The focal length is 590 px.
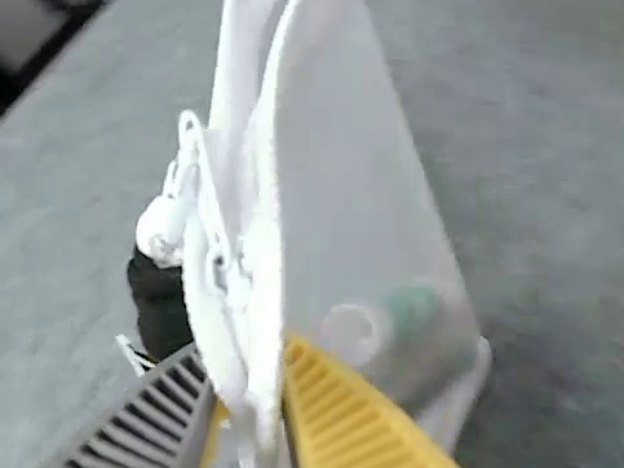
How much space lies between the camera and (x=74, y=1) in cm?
162.6

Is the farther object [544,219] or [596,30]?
[596,30]

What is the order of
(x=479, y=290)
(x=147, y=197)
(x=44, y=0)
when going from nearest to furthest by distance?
(x=479, y=290) → (x=147, y=197) → (x=44, y=0)

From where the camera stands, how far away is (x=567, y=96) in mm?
370

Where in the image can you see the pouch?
(354,202)

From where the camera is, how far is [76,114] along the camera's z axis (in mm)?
522

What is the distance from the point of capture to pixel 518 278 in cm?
31.9

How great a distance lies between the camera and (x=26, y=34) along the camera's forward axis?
1587 mm

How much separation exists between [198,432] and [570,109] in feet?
1.100

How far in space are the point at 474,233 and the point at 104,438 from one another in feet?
0.918

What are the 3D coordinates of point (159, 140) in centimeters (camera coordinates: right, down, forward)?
(-12.3, -7.6, 46.9)

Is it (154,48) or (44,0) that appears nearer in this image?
(154,48)

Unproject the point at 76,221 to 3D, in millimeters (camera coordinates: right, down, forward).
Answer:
(-183, -10, 448)

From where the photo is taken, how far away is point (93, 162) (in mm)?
480

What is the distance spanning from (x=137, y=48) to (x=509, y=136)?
13.86 inches

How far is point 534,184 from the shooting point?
1.136 feet

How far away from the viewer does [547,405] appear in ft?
0.924

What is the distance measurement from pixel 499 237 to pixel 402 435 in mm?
258
